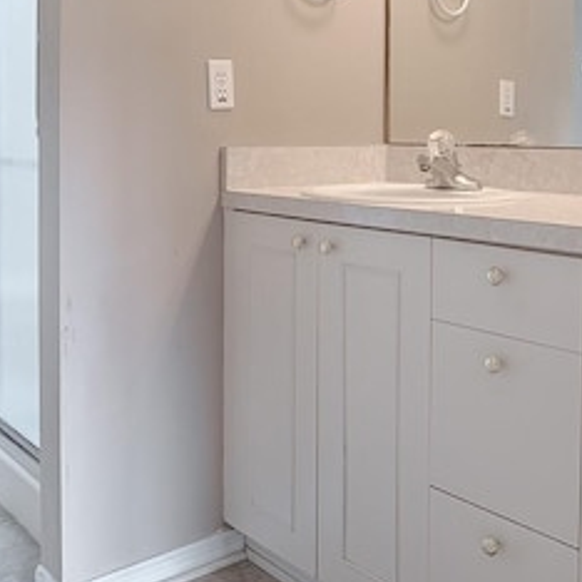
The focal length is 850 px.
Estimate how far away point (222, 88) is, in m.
1.931
